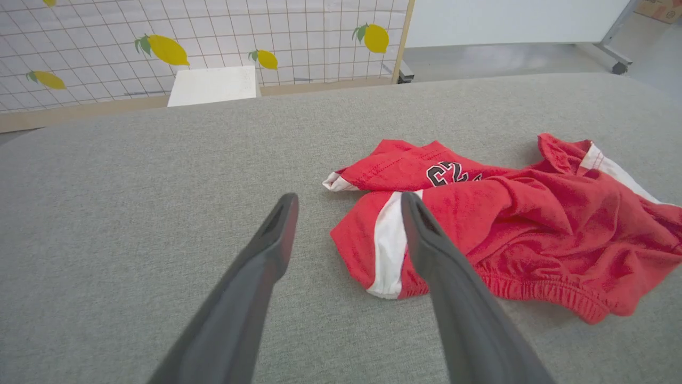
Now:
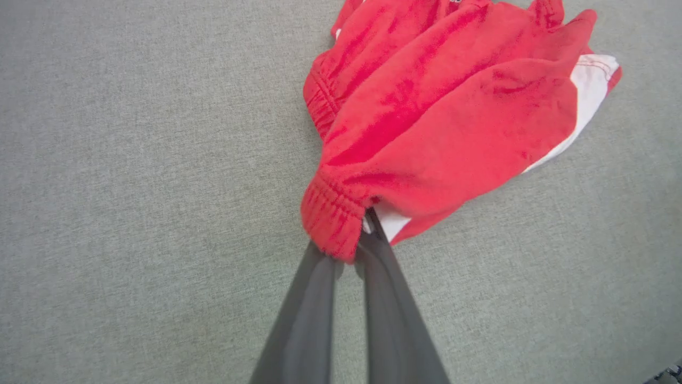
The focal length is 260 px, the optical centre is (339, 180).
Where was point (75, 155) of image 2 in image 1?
[75, 282]
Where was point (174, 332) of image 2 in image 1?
out of view
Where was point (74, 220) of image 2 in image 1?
[58, 348]
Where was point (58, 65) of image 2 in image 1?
[83, 198]
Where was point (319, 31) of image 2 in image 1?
[304, 174]
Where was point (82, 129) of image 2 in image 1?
[88, 258]
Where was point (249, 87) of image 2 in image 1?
[238, 223]
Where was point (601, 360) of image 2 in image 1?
out of view
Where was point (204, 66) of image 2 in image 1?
[203, 205]
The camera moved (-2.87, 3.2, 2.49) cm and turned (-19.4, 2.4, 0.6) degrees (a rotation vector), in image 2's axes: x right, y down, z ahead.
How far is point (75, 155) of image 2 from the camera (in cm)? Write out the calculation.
Match in image 1: (75, 282)
Lens distortion: too large to triangulate
Estimated depth: about 16.9 cm
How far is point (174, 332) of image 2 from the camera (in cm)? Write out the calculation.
Match in image 1: out of view, so can't triangulate
Estimated depth: about 14.7 cm
